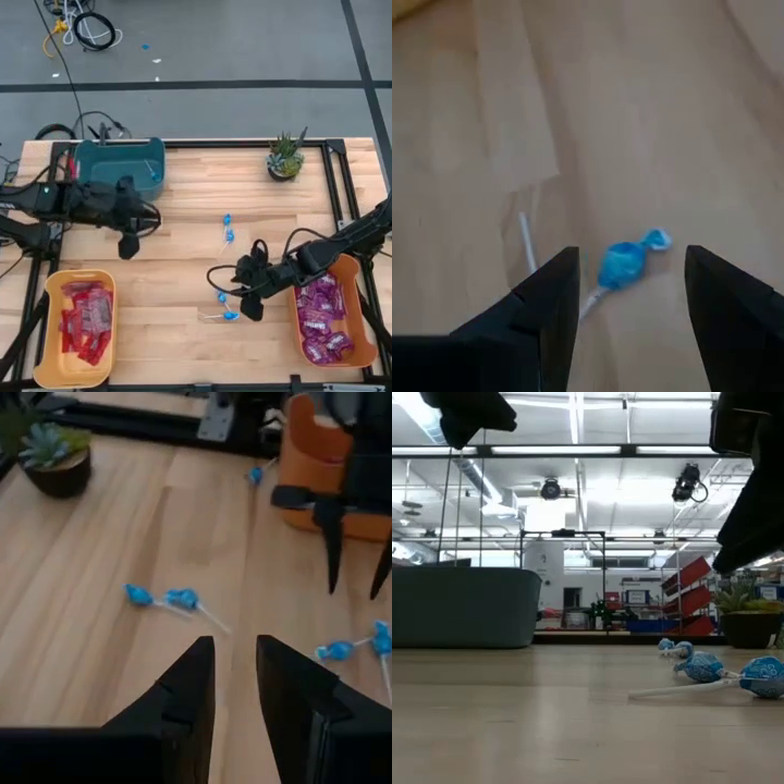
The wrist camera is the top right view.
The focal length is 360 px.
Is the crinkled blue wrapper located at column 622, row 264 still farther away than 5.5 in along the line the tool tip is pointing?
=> No.
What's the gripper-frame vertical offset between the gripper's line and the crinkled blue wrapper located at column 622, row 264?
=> Down: 1.5 in.
